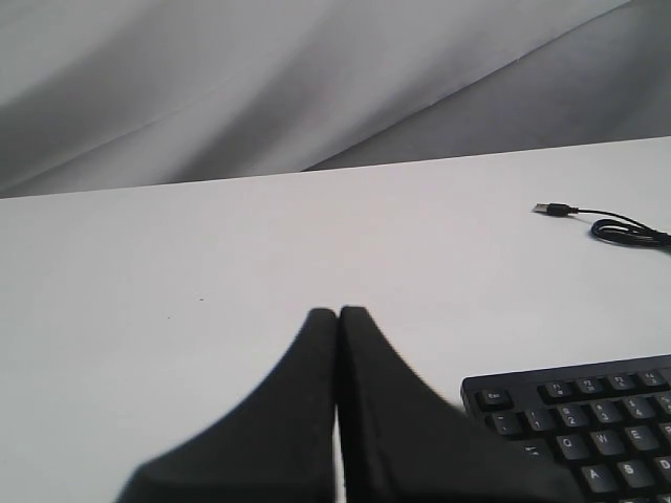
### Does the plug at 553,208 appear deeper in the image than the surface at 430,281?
yes

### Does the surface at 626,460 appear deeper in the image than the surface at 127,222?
no

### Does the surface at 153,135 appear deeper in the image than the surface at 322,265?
yes

